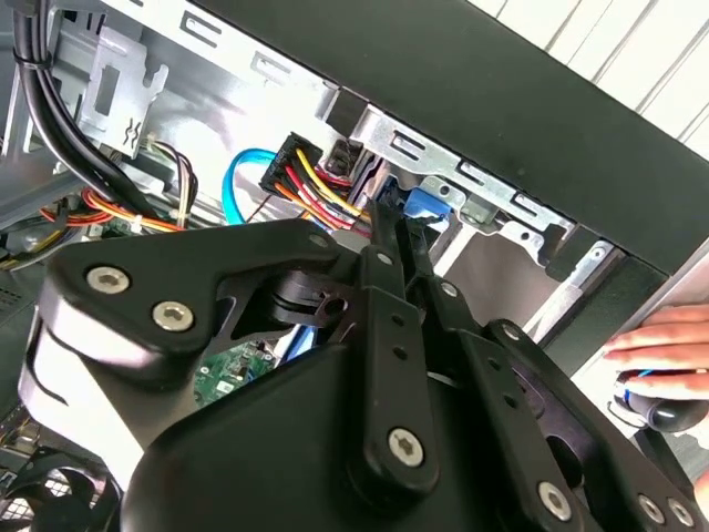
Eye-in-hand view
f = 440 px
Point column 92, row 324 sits 6.5 centimeters from the camera.
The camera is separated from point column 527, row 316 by 17.6 centimeters.
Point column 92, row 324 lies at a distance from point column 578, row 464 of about 9.7 centimeters.
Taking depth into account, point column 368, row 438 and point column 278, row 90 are 10.8 centimeters apart.
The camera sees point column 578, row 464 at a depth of 9.2 centimeters.
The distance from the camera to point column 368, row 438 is 6.3 centimeters.
